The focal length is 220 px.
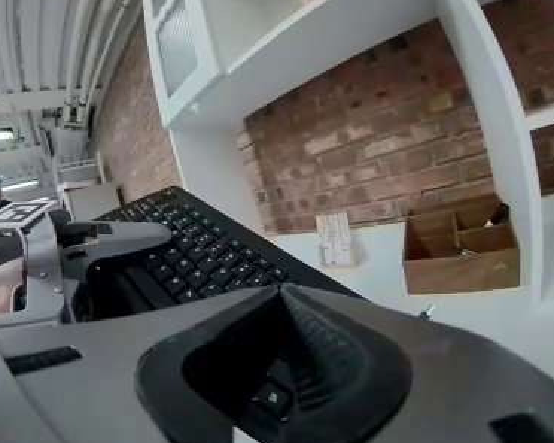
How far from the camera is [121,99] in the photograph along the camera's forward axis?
5.538 ft

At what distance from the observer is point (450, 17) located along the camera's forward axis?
0.707 feet

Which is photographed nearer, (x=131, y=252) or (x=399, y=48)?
(x=131, y=252)

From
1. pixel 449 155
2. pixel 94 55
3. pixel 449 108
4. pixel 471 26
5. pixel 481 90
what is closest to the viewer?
pixel 471 26

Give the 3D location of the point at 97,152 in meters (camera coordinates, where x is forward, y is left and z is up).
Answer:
(2.711, 2.665, 0.898)

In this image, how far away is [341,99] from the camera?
563 millimetres

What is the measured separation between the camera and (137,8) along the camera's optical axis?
3.603ft

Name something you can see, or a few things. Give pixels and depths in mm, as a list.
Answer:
- keys (192, 237): 249 mm

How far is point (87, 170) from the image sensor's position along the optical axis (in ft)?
8.332

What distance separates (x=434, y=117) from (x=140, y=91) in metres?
1.849

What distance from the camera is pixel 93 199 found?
2136 mm

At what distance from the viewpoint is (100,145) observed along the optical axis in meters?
2.647

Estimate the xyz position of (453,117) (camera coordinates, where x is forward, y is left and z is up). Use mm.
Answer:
(411, -423, 230)

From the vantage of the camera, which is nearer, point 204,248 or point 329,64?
point 204,248

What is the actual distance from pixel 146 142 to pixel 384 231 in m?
1.685

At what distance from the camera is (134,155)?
1734mm

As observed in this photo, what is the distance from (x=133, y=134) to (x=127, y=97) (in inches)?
13.93

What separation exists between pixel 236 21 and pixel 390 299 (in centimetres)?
72.1
